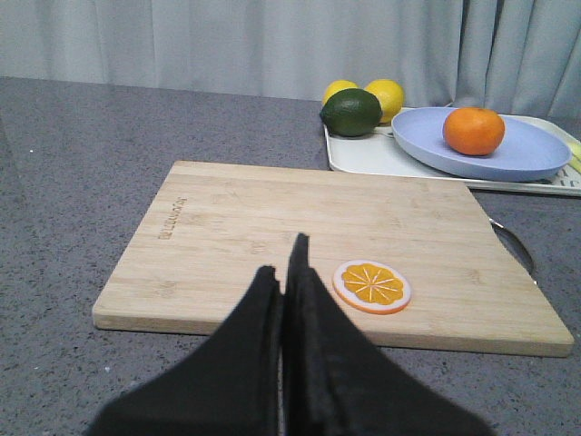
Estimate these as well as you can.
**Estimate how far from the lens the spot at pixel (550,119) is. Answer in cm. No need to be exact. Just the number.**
79

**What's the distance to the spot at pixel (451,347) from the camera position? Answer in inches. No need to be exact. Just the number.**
12

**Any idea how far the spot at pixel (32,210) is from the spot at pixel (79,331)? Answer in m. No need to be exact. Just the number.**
0.18

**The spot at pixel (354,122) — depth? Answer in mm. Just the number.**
613

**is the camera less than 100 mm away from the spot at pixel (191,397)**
Yes

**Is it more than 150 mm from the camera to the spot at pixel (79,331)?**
Yes

